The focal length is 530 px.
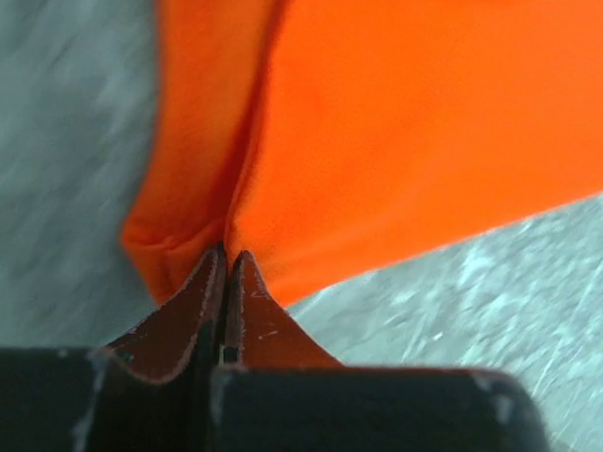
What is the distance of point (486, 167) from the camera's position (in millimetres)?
227

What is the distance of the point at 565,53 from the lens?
0.743 feet

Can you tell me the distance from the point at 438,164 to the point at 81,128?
0.443 feet

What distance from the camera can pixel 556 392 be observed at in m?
0.383

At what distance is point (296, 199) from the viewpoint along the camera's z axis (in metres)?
0.167

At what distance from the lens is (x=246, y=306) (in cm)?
10.1

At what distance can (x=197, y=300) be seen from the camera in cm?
10.2

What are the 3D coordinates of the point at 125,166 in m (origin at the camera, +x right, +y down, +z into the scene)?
(-0.045, -0.015, 0.130)

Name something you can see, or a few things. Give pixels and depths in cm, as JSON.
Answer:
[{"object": "orange t-shirt", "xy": [471, 115], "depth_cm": 20.8}]

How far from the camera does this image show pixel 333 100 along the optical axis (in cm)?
16.5

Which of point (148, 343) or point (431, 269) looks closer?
point (148, 343)

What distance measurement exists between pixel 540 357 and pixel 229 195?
10.58 inches

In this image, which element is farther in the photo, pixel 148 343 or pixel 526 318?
pixel 526 318

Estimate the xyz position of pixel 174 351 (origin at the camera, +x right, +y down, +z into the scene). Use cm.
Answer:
(-1.9, 1.9, 7.8)

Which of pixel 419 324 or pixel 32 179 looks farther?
pixel 419 324

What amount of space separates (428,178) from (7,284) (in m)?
0.149

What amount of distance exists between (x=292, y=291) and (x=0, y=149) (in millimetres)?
104

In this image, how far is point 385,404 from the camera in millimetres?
33
